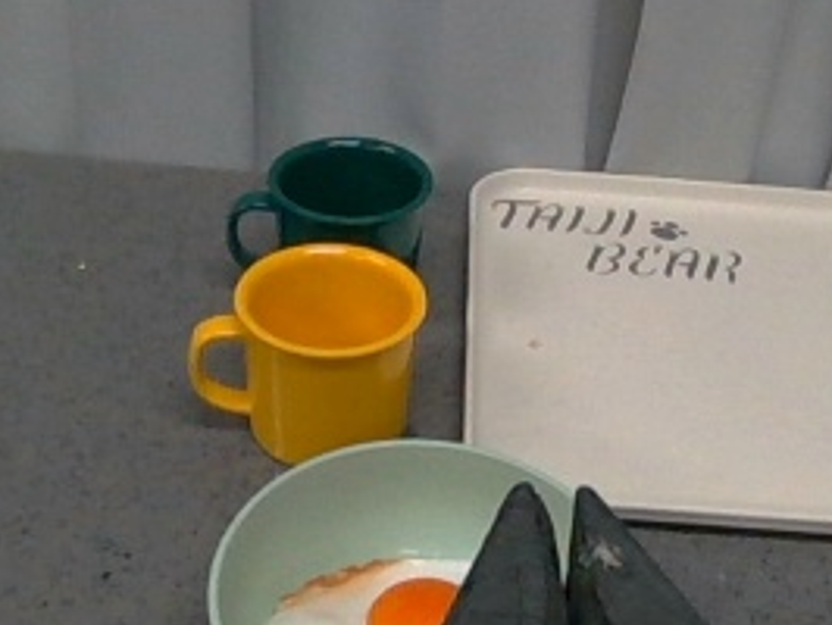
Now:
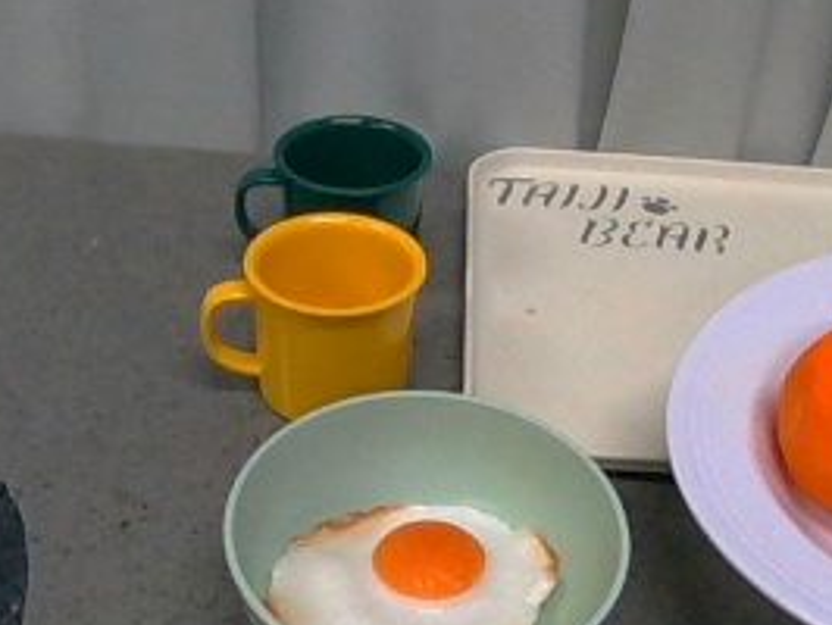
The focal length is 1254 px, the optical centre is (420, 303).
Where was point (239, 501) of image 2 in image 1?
[225, 559]
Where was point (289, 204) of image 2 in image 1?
[283, 231]
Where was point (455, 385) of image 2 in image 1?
[455, 427]
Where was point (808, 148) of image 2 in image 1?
[823, 170]
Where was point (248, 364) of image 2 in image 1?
[239, 401]
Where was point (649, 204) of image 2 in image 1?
[657, 229]
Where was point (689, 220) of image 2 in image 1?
[699, 246]
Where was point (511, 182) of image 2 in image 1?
[515, 204]
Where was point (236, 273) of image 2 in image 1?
[226, 306]
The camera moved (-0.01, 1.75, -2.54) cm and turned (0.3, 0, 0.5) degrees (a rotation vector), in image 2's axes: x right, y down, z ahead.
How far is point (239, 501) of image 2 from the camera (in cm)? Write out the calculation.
In image 1: (225, 559)
Lens distortion: small
Corrected for the turn = (225, 559) rotated by (-0.3, 0, -0.5) degrees = (227, 568)
Parallax in y = 568 − 501 = 67 px
Pixels from centre = 568 − 303 = 265 px
Depth = (focal length × move down − pixels from centre × move ahead) ÷ parallax = (1254 × 1.75 − 265 × (-2.54)) ÷ 67 = (2194.5 − (-673.1)) ÷ 67 = 2867.6 ÷ 67 = 42.8 cm
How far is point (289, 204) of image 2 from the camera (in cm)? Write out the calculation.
In image 1: (283, 231)
Lens distortion: small
Corrected for the turn = (283, 231) rotated by (-0.3, 0, -0.5) degrees = (282, 239)
Parallax in y = 239 − 204 = 35 px
Pixels from centre = 239 − 303 = -64 px
Depth = (focal length × move down − pixels from centre × move ahead) ÷ parallax = (1254 × 1.75 − (-64) × (-2.54)) ÷ 35 = (2194.5 − 162.56) ÷ 35 = 2031.94 ÷ 35 = 58.1 cm
